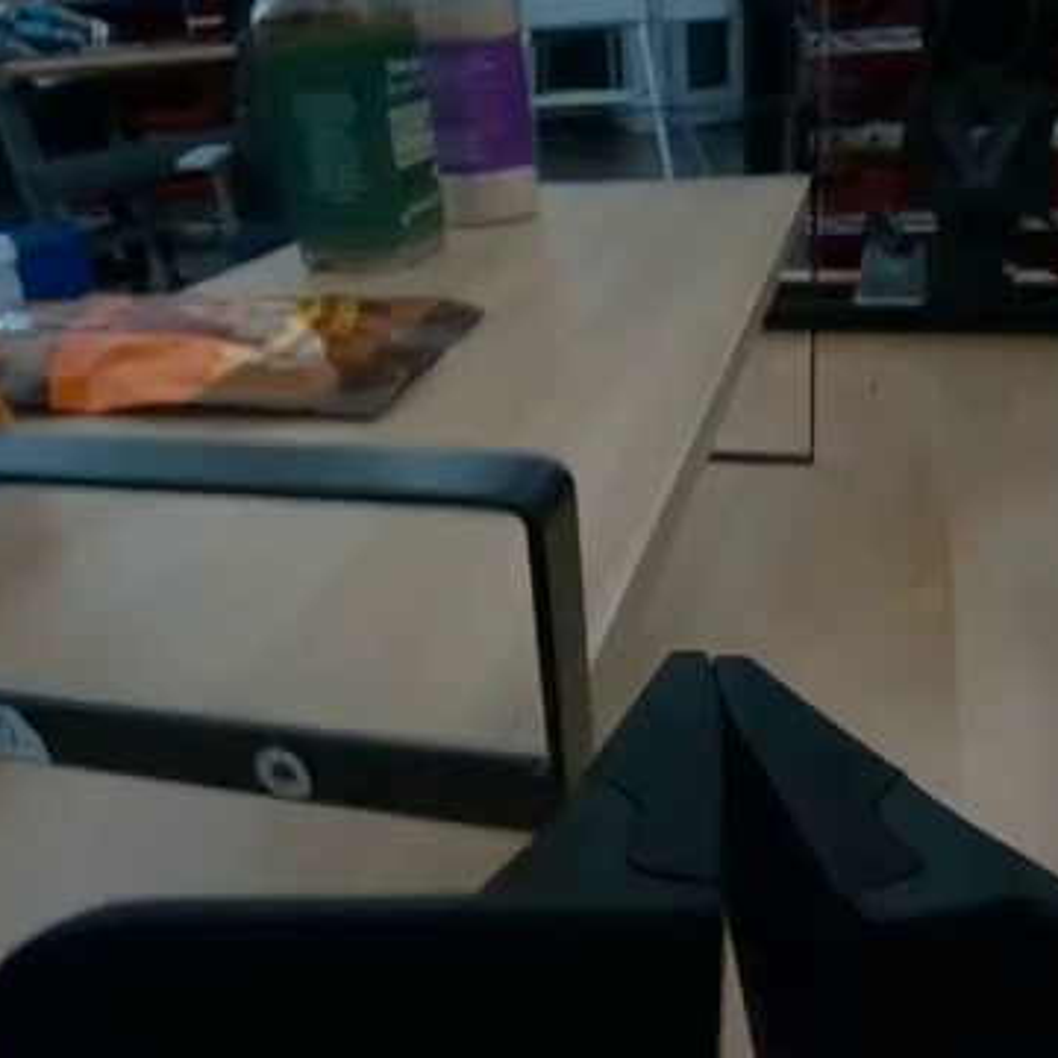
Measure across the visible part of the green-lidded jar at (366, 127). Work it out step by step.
Physical span ≈ 5.4 cm
Endpoints: (263, 142), (429, 119)
Span in the image = sqrt((429 - 263)^2 + (142 - 119)^2) = 168 px
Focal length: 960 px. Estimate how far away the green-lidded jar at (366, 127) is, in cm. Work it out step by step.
Depth = focal length * physical span / span in the image = 960 * 5.4 / 168 = 30.9 cm
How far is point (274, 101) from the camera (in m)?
0.296
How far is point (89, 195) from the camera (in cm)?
335.1
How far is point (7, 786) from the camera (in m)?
0.325
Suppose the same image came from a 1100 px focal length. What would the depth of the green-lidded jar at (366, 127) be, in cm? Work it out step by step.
Depth = focal length * physical span / span in the image = 1100 * 5.4 / 168 = 35.4 cm
